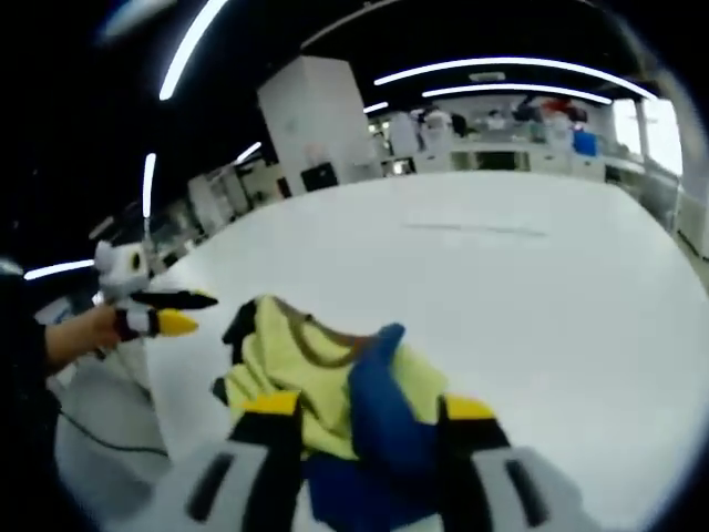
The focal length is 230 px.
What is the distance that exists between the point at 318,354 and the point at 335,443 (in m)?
0.11

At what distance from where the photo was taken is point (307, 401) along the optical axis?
159 mm

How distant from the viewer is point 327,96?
2191 mm

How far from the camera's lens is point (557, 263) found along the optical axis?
0.25 metres

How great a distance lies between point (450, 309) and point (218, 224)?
19.812ft

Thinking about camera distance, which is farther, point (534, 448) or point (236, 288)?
point (236, 288)

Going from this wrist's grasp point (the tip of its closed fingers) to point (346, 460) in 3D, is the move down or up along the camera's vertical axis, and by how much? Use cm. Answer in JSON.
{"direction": "down", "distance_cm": 6.3}

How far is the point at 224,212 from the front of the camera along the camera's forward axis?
15.768ft

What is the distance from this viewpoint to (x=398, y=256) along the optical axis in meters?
0.38

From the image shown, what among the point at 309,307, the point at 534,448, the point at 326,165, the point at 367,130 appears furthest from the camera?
the point at 367,130

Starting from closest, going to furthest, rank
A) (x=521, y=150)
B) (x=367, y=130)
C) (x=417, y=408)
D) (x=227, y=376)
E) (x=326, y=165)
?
(x=417, y=408) < (x=227, y=376) < (x=521, y=150) < (x=326, y=165) < (x=367, y=130)

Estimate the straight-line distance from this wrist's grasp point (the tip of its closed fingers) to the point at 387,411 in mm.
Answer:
17

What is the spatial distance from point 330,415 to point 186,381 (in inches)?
10.82

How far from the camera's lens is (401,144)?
2.10m

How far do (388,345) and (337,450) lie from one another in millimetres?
92

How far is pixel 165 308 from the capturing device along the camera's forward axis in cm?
23.4

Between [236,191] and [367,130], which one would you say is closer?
[367,130]

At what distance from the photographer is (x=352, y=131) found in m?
2.63

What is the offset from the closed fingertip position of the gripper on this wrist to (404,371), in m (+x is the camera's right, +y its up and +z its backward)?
(0.024, -0.020, -0.071)

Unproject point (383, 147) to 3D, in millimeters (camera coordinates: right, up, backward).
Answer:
(215, 1655, -2375)

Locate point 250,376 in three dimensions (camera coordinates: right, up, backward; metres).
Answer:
(-0.113, -0.087, -0.199)

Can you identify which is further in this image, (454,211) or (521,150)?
(521,150)

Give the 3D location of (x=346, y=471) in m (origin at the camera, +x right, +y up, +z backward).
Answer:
(-0.013, -0.121, -0.118)

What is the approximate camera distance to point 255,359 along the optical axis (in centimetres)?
20.1

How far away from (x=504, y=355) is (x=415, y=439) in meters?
0.13

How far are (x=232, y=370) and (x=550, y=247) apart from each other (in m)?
0.47

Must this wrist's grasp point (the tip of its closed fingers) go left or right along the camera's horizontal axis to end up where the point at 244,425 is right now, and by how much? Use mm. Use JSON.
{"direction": "left", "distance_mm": 59}
